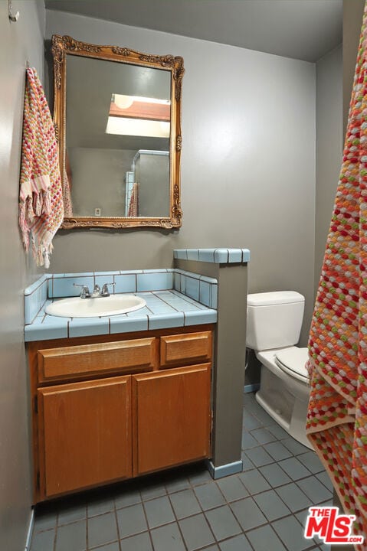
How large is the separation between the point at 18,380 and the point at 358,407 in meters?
1.03

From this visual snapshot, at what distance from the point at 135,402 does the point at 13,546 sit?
58cm

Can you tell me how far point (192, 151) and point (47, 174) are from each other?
1115 mm

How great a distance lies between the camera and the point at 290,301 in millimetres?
2070

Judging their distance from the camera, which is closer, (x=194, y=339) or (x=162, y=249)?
(x=194, y=339)

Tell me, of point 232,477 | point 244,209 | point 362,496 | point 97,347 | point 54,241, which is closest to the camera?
point 362,496

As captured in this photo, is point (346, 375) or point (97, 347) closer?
point (346, 375)

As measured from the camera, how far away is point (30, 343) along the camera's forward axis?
1.17 metres

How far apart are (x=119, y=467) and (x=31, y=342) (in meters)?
0.68

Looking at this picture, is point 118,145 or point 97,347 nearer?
point 97,347

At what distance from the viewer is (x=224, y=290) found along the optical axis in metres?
1.41

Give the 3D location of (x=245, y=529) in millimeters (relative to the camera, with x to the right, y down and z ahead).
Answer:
(251, 1028, 1213)

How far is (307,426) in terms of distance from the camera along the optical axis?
0.58 m

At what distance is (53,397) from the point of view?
121 centimetres

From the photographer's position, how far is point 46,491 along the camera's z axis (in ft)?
4.02

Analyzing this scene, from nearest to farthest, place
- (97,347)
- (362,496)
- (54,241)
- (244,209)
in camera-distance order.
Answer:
(362,496) < (97,347) < (54,241) < (244,209)

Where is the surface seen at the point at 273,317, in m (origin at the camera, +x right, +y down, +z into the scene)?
(0.61, 0.29, 2.03)

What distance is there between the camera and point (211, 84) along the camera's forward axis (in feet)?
6.66

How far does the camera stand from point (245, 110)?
2.14 meters

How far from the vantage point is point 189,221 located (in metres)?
2.04

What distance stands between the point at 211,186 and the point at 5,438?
5.85 ft

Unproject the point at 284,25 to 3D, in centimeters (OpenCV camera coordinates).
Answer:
(64, -159, 191)

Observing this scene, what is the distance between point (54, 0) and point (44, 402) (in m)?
2.09
